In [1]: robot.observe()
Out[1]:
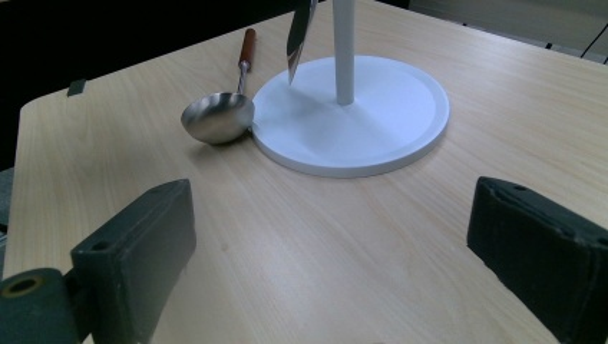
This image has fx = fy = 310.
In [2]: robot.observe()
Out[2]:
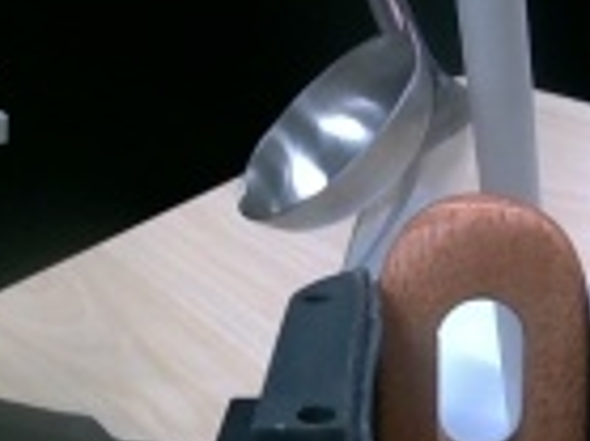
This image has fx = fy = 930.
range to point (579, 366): 90mm
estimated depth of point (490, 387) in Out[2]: 359mm
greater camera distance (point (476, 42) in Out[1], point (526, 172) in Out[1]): point (476, 42) in Out[1]
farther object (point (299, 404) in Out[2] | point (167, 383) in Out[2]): point (167, 383) in Out[2]
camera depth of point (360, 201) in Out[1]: 249mm
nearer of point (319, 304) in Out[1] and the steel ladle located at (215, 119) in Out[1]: point (319, 304) in Out[1]
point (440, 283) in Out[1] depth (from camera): 195mm
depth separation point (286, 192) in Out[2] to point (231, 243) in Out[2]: 272mm
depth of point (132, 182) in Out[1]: 297mm
